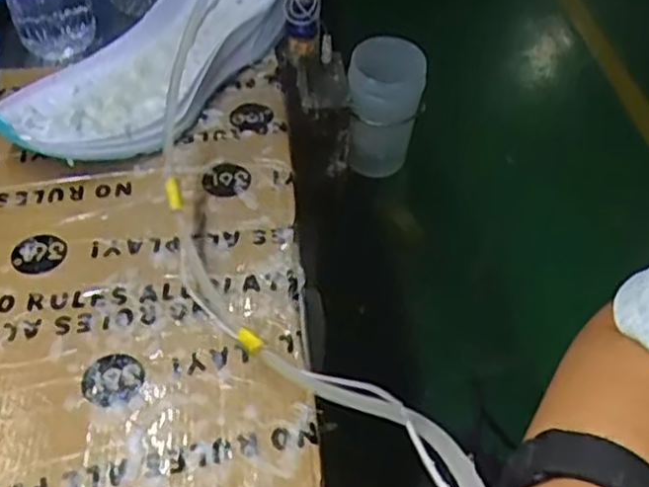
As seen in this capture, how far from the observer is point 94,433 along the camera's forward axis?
1.270ft

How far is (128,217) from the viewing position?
19.28 inches

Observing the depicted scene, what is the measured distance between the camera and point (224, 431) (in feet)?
1.276

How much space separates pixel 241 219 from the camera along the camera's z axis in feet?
1.609

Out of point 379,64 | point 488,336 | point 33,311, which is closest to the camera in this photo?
point 33,311

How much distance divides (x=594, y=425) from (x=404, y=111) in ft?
1.575

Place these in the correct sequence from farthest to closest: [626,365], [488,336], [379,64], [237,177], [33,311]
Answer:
1. [488,336]
2. [379,64]
3. [237,177]
4. [33,311]
5. [626,365]

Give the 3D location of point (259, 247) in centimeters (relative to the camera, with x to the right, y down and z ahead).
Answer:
(-4.2, 0.3, 47.2)

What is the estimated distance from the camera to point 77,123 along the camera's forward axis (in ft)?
1.653

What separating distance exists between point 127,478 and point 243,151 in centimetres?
25.0

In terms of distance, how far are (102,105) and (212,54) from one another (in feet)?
0.295

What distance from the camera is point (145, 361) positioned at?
1.360ft

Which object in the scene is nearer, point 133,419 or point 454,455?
point 454,455

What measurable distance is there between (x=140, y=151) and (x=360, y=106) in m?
0.267

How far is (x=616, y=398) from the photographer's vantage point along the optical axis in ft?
0.932

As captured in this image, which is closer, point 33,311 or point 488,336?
point 33,311

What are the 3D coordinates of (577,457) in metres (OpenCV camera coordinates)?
(0.088, 0.074, 0.257)

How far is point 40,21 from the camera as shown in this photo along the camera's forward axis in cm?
57.9

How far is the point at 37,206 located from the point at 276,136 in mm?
176

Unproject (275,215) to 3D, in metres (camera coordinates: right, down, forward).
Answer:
(-0.033, -0.019, 0.493)

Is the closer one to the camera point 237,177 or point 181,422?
point 181,422

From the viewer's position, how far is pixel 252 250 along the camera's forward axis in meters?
0.471

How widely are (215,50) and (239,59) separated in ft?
0.117
